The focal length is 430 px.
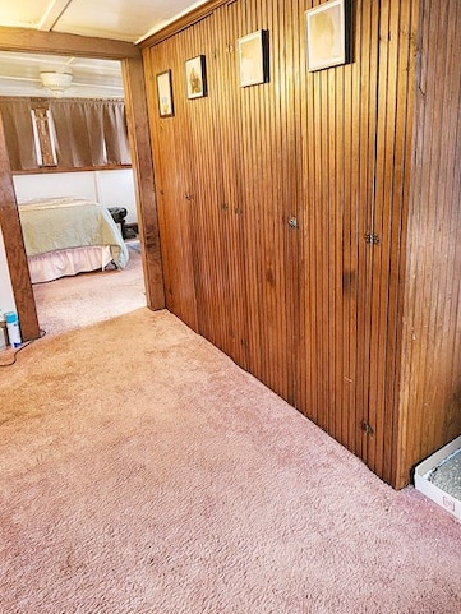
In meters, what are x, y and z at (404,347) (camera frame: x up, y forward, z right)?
(-0.15, 1.62, 0.68)

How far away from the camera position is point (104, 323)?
12.3 feet

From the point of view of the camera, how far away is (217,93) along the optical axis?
93.3 inches

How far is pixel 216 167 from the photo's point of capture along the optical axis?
2.59m

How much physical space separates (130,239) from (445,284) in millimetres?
5523

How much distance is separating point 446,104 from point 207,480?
1.84 metres

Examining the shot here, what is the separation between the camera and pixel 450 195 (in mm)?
1503

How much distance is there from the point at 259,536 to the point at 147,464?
0.67 meters

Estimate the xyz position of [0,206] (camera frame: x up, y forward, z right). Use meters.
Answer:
(0.75, 3.19, -1.62)

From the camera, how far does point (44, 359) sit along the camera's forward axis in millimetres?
3242

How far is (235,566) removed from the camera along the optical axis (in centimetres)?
165

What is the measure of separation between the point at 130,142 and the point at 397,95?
2617mm

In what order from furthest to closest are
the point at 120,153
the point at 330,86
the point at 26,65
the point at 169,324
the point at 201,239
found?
the point at 120,153, the point at 26,65, the point at 169,324, the point at 201,239, the point at 330,86

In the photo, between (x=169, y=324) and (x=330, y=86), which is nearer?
(x=330, y=86)

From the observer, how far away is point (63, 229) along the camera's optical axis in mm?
4847

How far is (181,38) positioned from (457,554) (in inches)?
120

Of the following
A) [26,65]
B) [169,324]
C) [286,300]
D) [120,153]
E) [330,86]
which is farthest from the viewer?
[120,153]

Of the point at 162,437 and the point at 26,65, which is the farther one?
the point at 26,65

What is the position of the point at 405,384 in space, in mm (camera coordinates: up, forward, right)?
(-299, 1686, 705)

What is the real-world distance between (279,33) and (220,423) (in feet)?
6.45

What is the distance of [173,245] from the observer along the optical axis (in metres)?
3.53

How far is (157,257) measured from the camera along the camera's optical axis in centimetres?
383

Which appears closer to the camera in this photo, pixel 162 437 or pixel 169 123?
pixel 162 437
